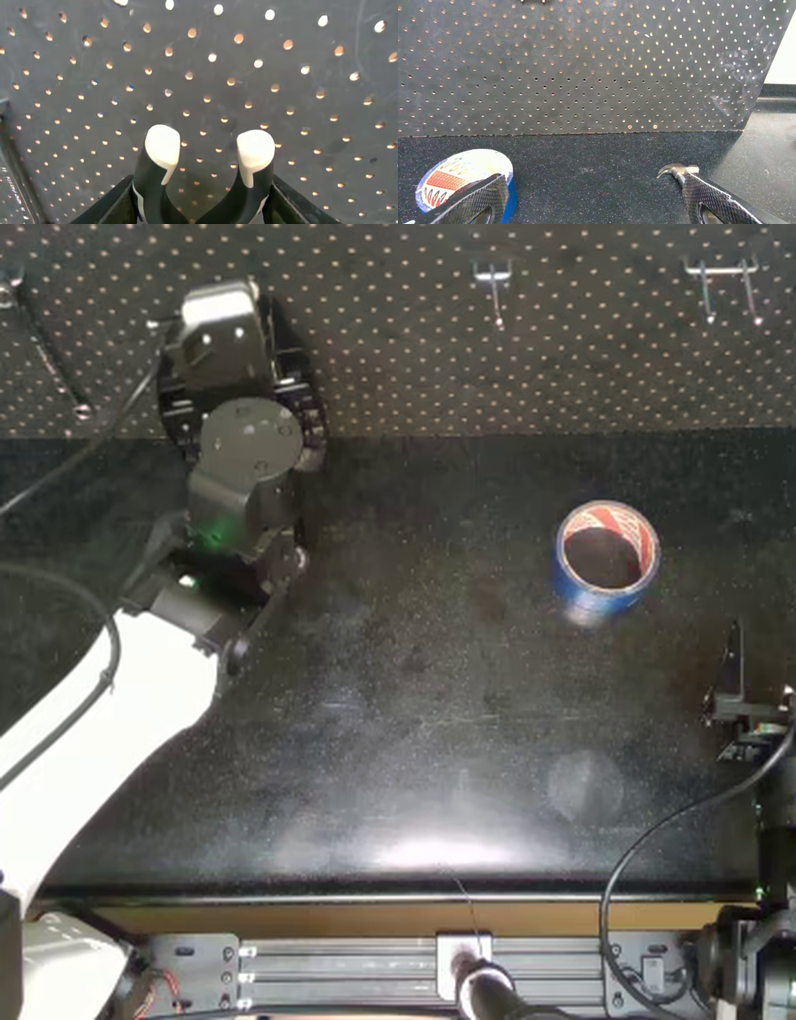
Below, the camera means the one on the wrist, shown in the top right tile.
Q: Approach-axis distance from fingertips to the tape roll at (460, 177), please.
A: 10.9 centimetres from the fingertips.
Q: the move, not forward, that aims the claw at the tape roll at (460, 177)?
A: Slide 17.2 centimetres to the left and 11.7 centimetres down.
